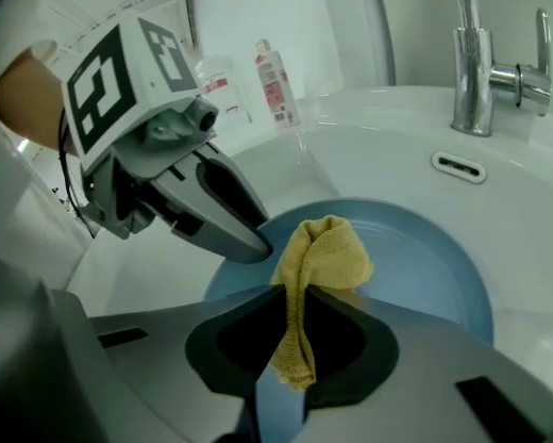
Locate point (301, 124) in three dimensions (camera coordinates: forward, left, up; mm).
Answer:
(340, -56, 231)

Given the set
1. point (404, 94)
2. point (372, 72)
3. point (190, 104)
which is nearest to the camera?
point (190, 104)

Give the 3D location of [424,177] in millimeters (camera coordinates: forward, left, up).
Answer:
(124, -154, 45)

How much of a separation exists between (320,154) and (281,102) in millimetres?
177

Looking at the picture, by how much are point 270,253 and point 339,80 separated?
380mm

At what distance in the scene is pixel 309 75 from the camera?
12.83 inches

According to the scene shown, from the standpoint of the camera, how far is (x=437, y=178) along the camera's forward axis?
4.38 inches

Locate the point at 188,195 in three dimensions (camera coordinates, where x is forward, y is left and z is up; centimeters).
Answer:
(9.4, 5.4, 1.5)

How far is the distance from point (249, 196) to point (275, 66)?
0.335 m

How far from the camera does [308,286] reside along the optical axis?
106mm

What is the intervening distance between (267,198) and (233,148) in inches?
5.41

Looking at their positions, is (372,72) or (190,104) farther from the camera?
(372,72)

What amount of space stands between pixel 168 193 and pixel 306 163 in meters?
0.286

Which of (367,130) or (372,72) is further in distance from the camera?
(372,72)

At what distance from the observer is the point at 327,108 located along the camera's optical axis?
0.306m

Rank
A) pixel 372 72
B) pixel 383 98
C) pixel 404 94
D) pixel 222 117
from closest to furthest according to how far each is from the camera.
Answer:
pixel 404 94 < pixel 383 98 < pixel 372 72 < pixel 222 117

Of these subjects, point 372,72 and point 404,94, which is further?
point 372,72

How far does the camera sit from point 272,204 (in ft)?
1.072

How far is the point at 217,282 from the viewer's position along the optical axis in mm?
140

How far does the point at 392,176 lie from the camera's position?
16.1 cm

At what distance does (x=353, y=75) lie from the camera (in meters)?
0.250

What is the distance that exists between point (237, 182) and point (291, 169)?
21.0cm

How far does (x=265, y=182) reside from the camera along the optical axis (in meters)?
0.334
